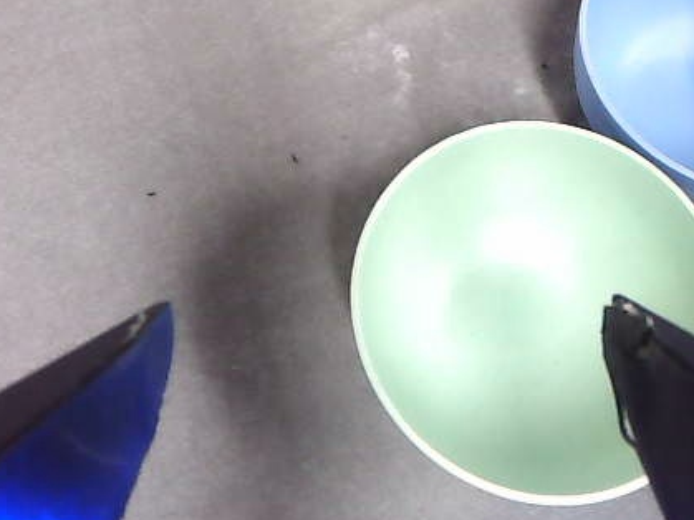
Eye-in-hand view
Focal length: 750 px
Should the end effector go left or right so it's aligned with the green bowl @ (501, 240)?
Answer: Right
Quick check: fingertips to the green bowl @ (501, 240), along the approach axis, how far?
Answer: Around 8.7 in
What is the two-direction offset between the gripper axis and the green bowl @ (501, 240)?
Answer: 2.2 in right, 3.6 in down
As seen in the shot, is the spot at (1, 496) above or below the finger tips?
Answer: Below
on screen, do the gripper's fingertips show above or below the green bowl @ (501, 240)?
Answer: Below
